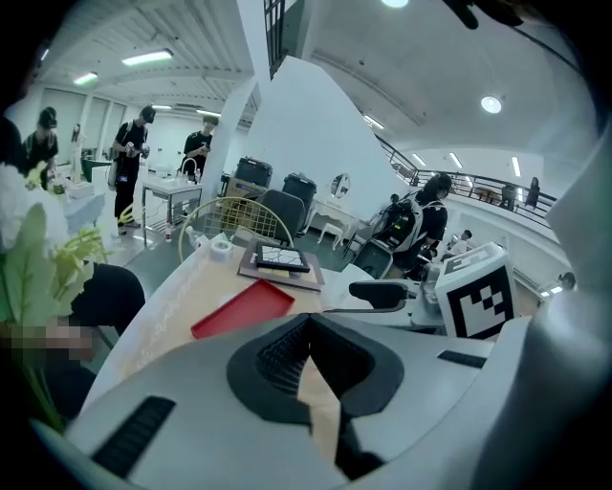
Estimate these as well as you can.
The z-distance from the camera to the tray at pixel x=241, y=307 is 0.261 m.
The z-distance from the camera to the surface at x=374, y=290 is 0.203 m.
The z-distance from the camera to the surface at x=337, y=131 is 2.551 m.
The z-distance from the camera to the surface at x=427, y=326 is 0.099 m.
